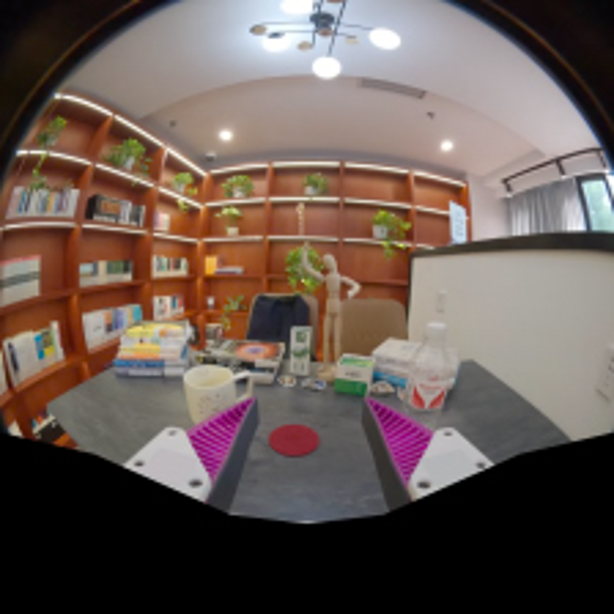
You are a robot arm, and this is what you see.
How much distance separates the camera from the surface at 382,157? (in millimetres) Approx. 2180 millimetres
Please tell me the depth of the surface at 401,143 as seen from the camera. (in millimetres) Approx. 1849 millimetres
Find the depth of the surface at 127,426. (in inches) Approx. 12.4 inches
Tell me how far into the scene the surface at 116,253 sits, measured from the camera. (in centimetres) Approx. 145.4 centimetres
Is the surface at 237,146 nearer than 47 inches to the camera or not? No
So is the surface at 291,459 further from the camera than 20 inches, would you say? No
